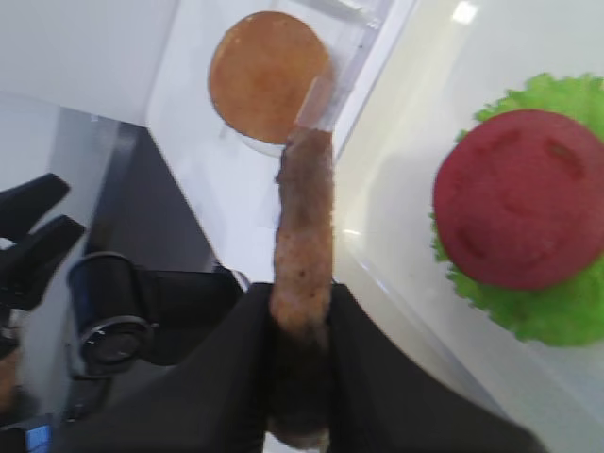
Taking depth into account, what's the distance between pixel 98,230 and pixel 227,138?
A. 51.9 cm
B. 27.3 cm
C. 7.5 cm
D. 14.3 cm
=> A
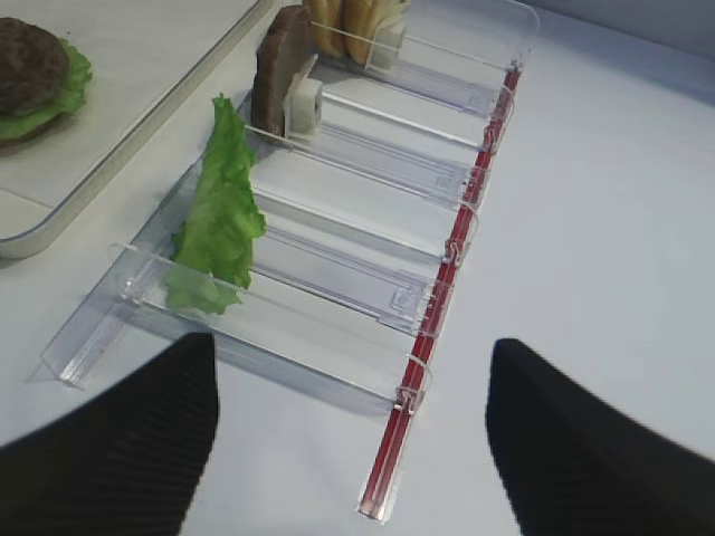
Taking depth into account, what's the distance between pixel 211,193 and pixel 475,457?
A. 13.2 cm
B. 19.2 cm
=> B
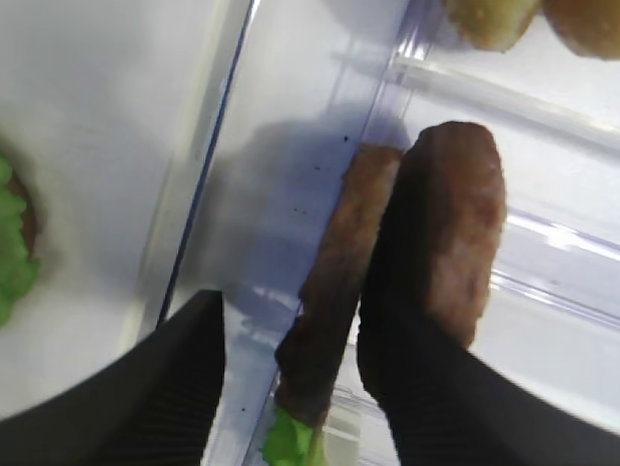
Taking depth into account, what's the distance between pixel 140,406 and pixel 339,19?
A. 27.4 cm
B. 77.7 cm
C. 16.3 cm
D. 46.1 cm
=> C
